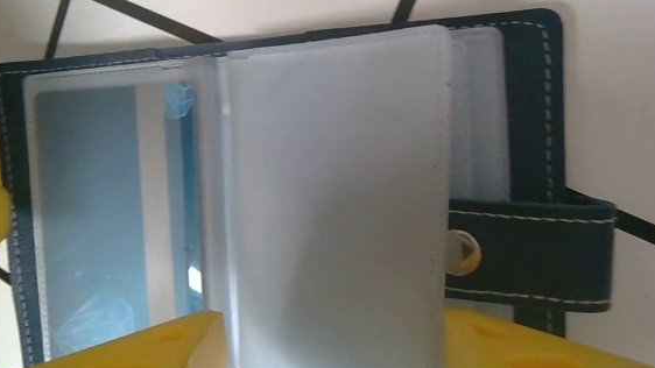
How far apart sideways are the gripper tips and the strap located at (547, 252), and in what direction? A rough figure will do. Right 0.04 meters
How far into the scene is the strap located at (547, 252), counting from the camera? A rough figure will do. ~0.09 meters
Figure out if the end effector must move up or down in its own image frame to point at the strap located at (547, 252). Up
